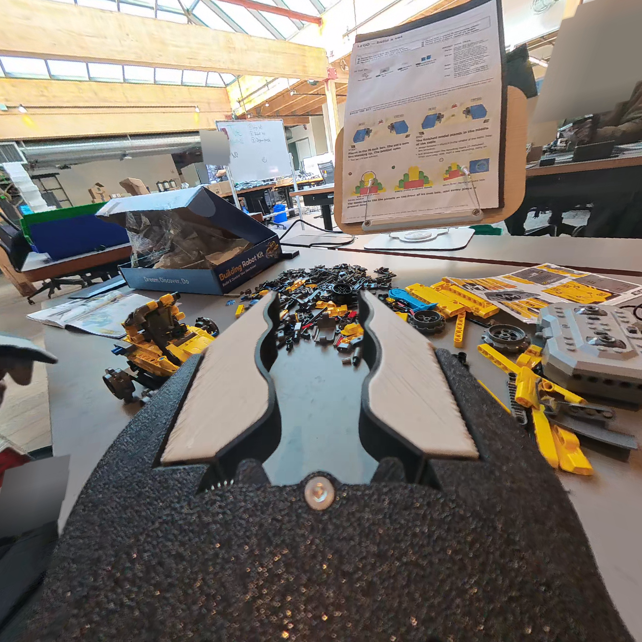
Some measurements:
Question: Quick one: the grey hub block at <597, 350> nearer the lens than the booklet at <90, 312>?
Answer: Yep.

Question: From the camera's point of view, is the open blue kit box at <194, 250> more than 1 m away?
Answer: Nope.

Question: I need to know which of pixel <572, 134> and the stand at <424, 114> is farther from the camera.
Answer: My answer is pixel <572, 134>.

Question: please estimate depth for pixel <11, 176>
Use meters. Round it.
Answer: The depth is 3.18 m.

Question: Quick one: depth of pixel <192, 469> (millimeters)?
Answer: 59 mm or so.

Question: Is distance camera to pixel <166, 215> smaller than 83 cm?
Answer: Yep.

